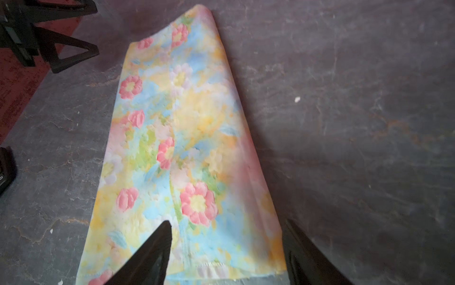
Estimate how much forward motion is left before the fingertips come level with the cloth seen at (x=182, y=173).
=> 3.2 inches
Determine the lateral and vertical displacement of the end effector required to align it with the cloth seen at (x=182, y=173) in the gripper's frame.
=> left by 1.9 inches and down by 0.9 inches
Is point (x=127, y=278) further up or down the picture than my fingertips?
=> down
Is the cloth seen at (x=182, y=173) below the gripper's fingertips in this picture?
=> no
